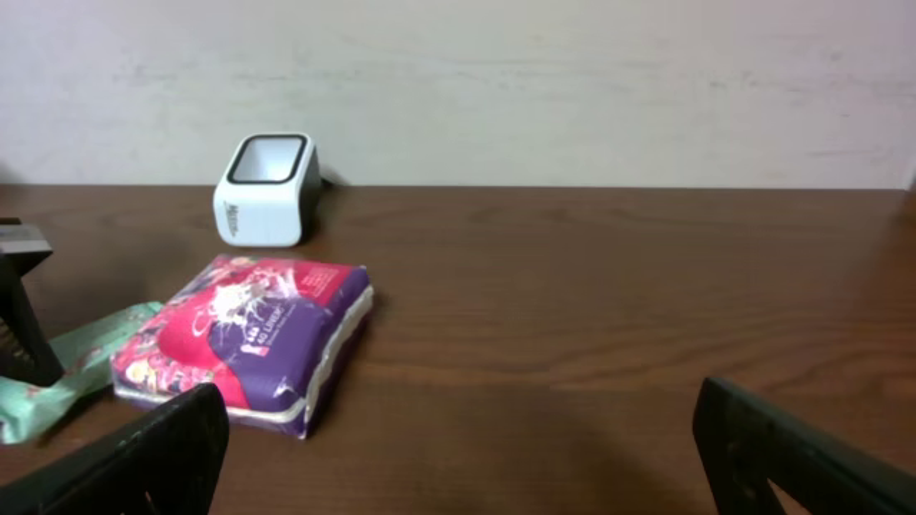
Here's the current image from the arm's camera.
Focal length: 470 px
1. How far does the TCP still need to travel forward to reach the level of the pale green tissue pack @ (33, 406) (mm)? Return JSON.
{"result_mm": 132}
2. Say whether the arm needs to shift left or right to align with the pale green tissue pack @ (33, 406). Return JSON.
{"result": "left"}
